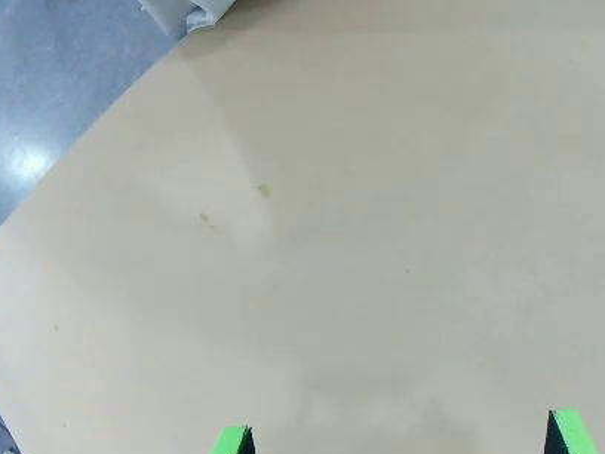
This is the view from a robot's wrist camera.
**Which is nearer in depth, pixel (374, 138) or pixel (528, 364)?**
Pixel (528, 364).

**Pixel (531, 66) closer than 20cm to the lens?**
No.

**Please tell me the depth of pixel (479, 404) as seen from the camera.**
36.3cm.

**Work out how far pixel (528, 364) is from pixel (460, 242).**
10.5cm.

